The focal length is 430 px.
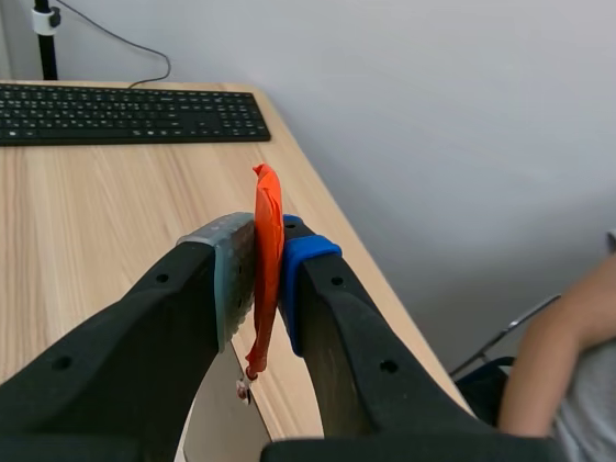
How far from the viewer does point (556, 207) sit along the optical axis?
0.79 meters

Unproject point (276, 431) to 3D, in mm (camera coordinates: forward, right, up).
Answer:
(415, -31, -193)

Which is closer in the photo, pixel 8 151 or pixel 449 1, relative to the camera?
pixel 8 151

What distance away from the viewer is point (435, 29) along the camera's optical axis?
0.65m

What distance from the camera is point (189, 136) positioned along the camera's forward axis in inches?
25.04

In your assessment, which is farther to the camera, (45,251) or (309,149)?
(309,149)

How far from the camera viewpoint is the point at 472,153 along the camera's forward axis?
76.4cm

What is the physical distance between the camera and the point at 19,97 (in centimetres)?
57.1

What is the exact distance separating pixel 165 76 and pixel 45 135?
345 mm

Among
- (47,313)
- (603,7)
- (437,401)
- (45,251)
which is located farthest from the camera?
(603,7)

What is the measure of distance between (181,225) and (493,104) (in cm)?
52.9

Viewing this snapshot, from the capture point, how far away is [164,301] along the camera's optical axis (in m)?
0.08

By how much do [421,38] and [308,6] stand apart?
0.616 ft

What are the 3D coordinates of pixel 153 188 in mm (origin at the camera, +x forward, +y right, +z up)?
(564, -204, 57)

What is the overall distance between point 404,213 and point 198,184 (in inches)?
18.34

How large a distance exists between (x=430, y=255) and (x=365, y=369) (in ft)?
3.03

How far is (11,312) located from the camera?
0.41 metres

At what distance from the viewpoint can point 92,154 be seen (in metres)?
0.57

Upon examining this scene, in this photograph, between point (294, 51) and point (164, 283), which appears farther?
point (294, 51)

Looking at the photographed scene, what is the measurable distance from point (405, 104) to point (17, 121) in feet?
1.93

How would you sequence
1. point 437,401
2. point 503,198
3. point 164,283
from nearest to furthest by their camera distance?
point 437,401 → point 164,283 → point 503,198

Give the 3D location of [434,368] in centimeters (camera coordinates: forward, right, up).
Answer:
(51.2, 14.9, -16.2)

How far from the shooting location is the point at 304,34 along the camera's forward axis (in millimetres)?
710
